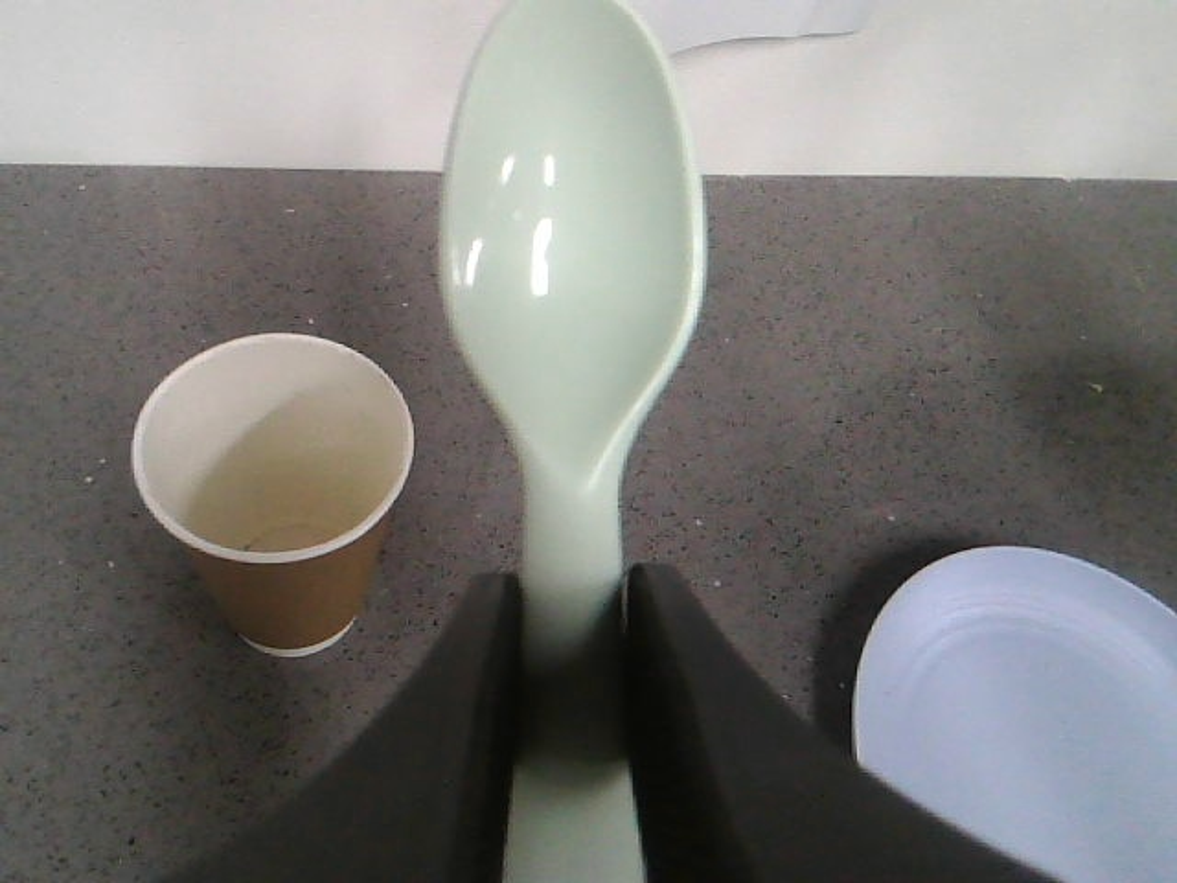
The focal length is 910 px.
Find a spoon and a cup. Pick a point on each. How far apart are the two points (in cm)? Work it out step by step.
Spoon: at (574, 238), depth ≈ 13.3 cm
Cup: at (271, 446), depth ≈ 36.3 cm
Gap in the image plane ≈ 12.7 cm
Depth gap = 36.3 - 13.3 = 23.0 cm
Distance = √(gap in the image plane² + depth gap²) = √(12.7² + 23.0²) = 26.3 cm
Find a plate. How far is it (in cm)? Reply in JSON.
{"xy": [1016, 690], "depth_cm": 43.6}
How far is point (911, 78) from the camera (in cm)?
59.4
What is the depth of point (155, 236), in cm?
50.7
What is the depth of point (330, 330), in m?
0.494
